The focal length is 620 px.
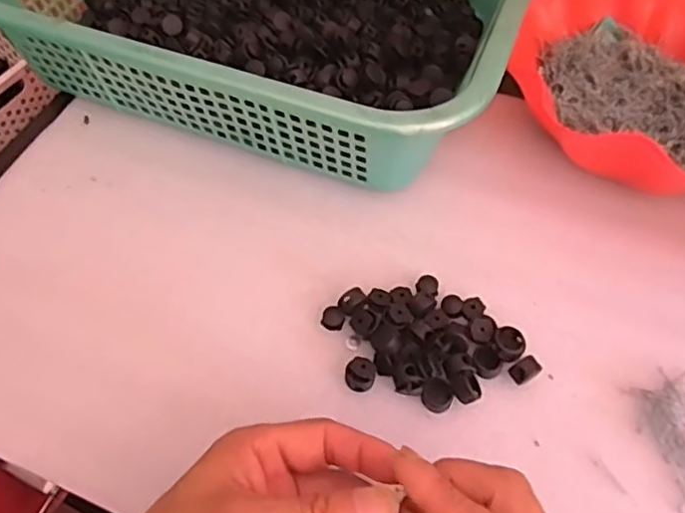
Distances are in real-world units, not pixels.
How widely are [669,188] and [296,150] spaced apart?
234 mm

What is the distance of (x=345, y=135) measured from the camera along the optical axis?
1.235 feet

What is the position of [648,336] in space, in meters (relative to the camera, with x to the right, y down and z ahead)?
(0.181, 0.046, 0.382)

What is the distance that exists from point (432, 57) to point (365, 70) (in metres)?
0.069

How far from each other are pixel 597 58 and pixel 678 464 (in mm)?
292

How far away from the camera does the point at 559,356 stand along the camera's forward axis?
1.224 ft

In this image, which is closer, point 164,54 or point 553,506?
point 553,506

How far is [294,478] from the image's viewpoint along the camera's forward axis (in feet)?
0.961

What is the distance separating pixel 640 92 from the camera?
46.0cm

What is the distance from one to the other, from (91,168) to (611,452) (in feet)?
1.254

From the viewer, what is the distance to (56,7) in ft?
1.634

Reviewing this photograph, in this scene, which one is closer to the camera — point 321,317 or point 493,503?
point 493,503

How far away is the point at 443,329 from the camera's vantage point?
0.368m

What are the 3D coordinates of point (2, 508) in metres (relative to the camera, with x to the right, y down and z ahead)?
(-0.333, 0.245, 0.611)

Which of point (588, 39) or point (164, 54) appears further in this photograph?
point (588, 39)

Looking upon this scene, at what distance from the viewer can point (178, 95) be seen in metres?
0.405

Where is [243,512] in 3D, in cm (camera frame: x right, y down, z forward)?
(-3.8, 9.6, 24.2)

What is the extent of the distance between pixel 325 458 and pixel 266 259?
0.158 metres

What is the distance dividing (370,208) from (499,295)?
105mm

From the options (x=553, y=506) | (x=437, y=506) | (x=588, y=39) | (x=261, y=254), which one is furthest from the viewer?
(x=588, y=39)

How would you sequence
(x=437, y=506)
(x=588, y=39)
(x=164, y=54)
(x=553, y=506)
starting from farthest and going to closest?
(x=588, y=39), (x=164, y=54), (x=553, y=506), (x=437, y=506)

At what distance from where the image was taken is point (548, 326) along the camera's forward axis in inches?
15.05

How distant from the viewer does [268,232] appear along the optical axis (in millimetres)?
423
